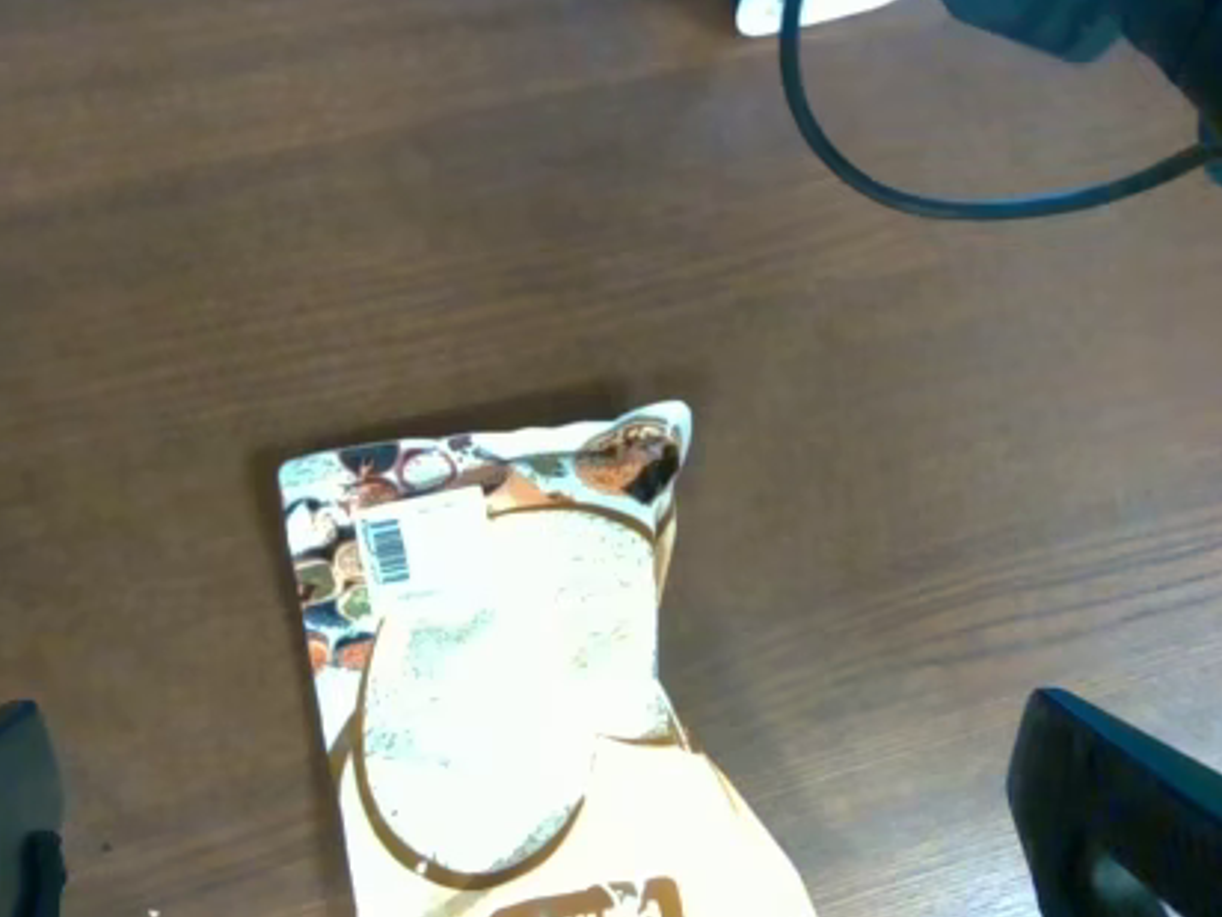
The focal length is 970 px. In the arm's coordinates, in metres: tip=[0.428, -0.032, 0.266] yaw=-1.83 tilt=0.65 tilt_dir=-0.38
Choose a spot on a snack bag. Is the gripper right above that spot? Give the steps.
Snack bag: at (550, 823)
Going straight down, the gripper lands at: (473, 637)
Gap right in the picture ≈ 0.028 m
Gap up in the picture ≈ -0.064 m
Picture right, in the arm's axes = (cos(yaw), sin(yaw)) = (cos(-1.83), sin(-1.83)) = (-0.256, -0.967)
Picture up, in the arm's axes = (-sin(yaw), cos(yaw)) = (0.967, -0.256)
Move = gap right × picture right + gap up × picture up = 0.028 × (-0.256, -0.967) + (-0.064) × (0.967, -0.256) = (-0.069, -0.011) m
Target = tip + move = (0.428, -0.032) + (-0.069, -0.011) = (0.359, -0.043) m
Distance to move = √((-0.069)² + (-0.011)²) = 0.070 m
Lined up (within 0.02 m)? 0.070 ≥ 0.02, so no
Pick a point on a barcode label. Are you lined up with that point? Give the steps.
Barcode label: at (425, 535)
Going straight down, the gripper lands at: (473, 637)
Gap right in the picture ≈ -0.019 m
Gap up in the picture ≈ 0.037 m
Picture right, in the arm's axes = (cos(yaw), sin(yaw)) = (cos(-1.83), sin(-1.83)) = (-0.256, -0.967)
Picture up, in the arm's axes = (-sin(yaw), cos(yaw)) = (0.967, -0.256)
Move = gap right × picture right + gap up × picture up = -0.019 × (-0.256, -0.967) + 0.037 × (0.967, -0.256) = (0.041, 0.009) m
Target = tip + move = (0.428, -0.032) + (0.041, 0.009) = (0.469, -0.023) m
Distance to move = √(0.041² + 0.009²) = 0.042 m
Lined up (within 0.02 m)? 0.042 ≥ 0.02, so no
